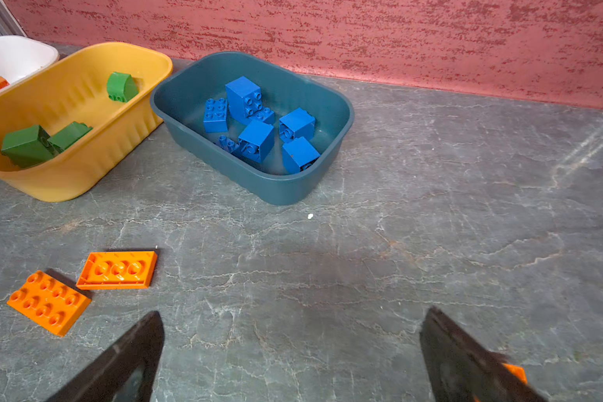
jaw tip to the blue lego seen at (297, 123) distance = 11in.
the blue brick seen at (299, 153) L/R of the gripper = Right.
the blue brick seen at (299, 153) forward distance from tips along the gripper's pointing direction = 9in.
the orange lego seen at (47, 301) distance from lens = 9in.
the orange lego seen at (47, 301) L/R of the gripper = Left.
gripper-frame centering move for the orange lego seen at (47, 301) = Left 9in / down 5in.
